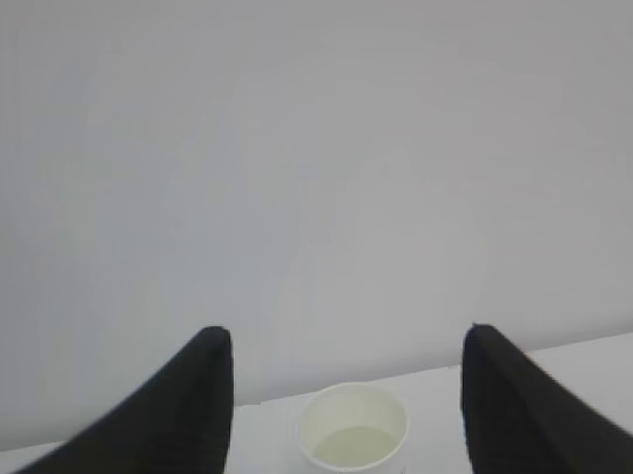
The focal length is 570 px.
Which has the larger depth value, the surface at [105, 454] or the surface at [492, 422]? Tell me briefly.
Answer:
The surface at [492, 422] is the farther one.
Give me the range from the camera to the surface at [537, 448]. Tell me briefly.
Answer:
The camera is 8.0 cm from the surface at [537, 448].
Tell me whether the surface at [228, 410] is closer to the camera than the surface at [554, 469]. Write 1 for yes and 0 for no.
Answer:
0
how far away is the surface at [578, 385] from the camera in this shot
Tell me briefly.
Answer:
Roughly 54.2 cm.
